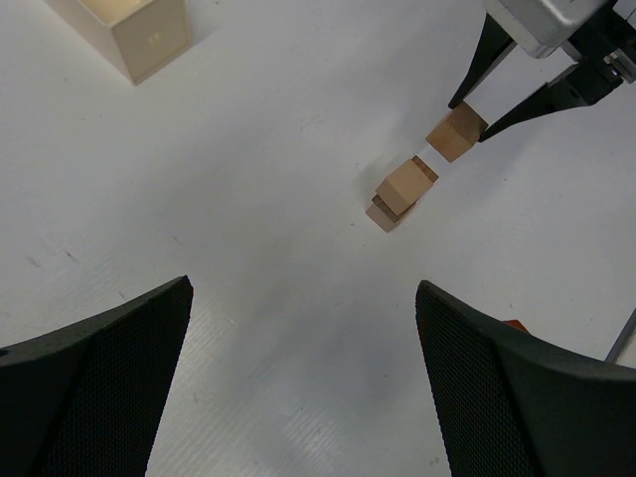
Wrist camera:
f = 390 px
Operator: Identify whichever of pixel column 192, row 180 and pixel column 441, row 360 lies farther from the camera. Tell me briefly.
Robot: Pixel column 192, row 180 is farther.
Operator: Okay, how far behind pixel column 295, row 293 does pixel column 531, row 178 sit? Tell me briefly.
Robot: Looks like 7.8 cm.
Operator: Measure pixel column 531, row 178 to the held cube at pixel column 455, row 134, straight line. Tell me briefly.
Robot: It's about 18.7 cm.
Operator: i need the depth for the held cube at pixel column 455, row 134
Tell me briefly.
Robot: Around 29.7 cm.
